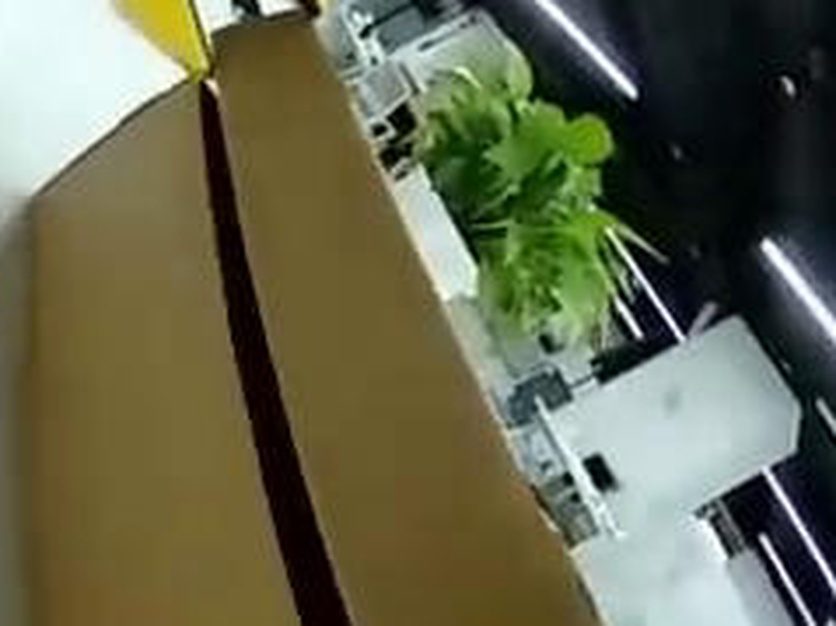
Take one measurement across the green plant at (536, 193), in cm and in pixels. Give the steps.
Real span ~ 33.7 cm
Endpoints: (482, 74), (598, 329)
Span in the image = sqrt((598 - 482)**2 + (329 - 74)**2) = 280 px
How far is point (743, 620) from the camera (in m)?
1.154
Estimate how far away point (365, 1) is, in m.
4.826
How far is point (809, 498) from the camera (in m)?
5.289
